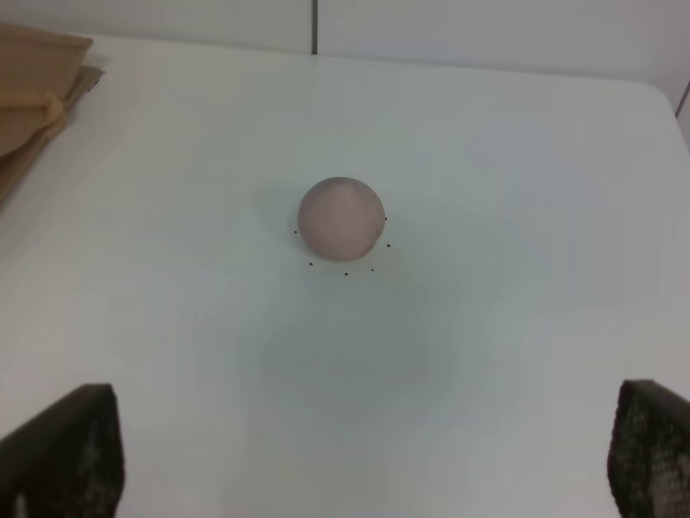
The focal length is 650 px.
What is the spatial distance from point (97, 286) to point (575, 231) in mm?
375

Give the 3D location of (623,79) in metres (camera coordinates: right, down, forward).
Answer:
(0.293, -0.191, 0.703)

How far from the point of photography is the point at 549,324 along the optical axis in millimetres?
473

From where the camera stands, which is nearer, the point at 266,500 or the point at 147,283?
the point at 266,500

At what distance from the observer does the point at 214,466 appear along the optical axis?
1.302ft

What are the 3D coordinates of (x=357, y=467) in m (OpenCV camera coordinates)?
(0.006, 0.125, 0.398)

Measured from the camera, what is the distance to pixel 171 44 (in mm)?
715

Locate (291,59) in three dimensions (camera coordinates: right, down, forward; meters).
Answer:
(-0.059, -0.213, 0.701)

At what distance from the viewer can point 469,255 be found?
0.516 meters

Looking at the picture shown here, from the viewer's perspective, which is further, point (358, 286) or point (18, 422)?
point (358, 286)

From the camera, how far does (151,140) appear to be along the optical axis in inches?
23.79

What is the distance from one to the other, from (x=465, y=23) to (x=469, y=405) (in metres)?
0.424

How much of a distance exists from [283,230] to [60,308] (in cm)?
17.3

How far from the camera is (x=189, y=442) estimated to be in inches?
16.02

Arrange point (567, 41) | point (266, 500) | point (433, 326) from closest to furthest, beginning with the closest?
point (266, 500) < point (433, 326) < point (567, 41)

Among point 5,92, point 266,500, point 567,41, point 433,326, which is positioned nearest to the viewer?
point 266,500

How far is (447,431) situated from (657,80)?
1.612 ft

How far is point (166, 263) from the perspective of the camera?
0.505 meters

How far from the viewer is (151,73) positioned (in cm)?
67.6

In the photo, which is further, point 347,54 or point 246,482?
point 347,54

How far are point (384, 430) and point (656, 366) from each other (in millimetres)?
193

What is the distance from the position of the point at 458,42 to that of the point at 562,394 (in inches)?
16.21

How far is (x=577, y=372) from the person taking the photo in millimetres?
446
